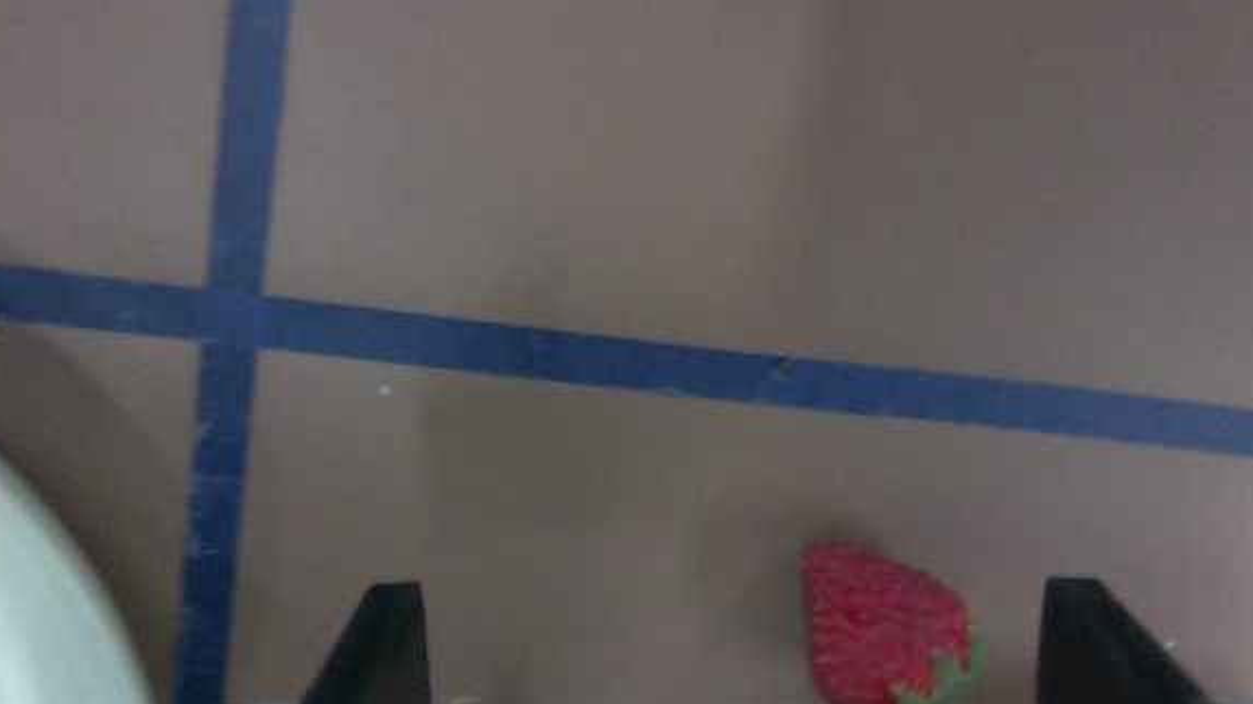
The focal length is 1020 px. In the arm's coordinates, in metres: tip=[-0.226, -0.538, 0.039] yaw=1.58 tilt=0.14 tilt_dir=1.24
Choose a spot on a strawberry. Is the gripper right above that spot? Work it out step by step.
Strawberry: at (893, 648)
Going straight down, the gripper lands at: (693, 509)
Offset right in the image ~ 0.033 m
Offset up in the image ~ -0.019 m
Image right, in the arm's axes = (cos(yaw), sin(yaw)) = (cos(1.58), sin(1.58)) = (-0.009, 1.000)
Image up, in the arm's axes = (-sin(yaw), cos(yaw)) = (-1.000, -0.009)
Move = offset right * image right + offset up * image up = 0.033 * (-0.009, 1.000) + (-0.019) * (-1.000, -0.009) = (0.019, 0.033) m
Target = tip + move = (-0.226, -0.538) + (0.019, 0.033) = (-0.207, -0.505) m
Length of the move = sqrt(0.019**2 + 0.033**2) = 0.038 m
Lined up (within 0.02 m)? 0.038 >= 0.02, so no
